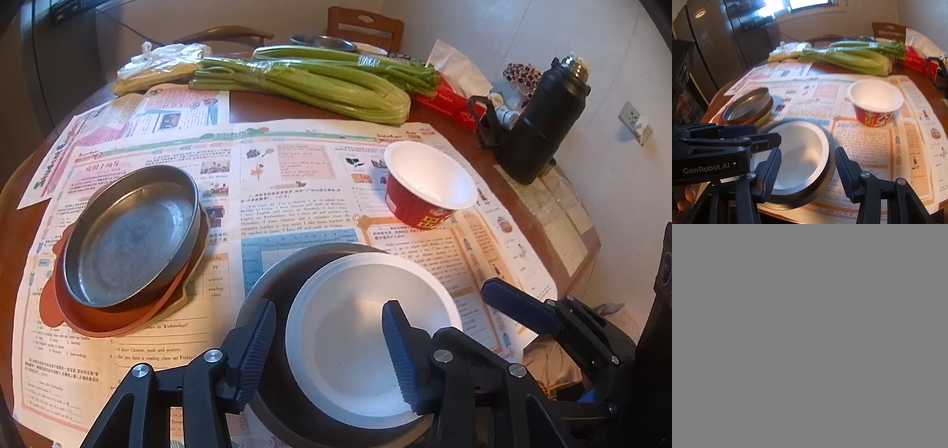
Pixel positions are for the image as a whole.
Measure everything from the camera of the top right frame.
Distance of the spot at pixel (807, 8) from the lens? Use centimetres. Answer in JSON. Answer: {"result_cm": 109.5}
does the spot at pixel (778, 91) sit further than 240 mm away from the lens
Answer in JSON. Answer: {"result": true}
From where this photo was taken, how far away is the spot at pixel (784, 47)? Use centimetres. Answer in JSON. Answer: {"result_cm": 62.5}
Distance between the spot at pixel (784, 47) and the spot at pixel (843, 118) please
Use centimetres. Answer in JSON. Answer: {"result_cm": 56.3}
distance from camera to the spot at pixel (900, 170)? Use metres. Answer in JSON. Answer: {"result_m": 0.145}
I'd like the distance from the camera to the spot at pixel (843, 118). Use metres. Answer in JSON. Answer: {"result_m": 0.249}
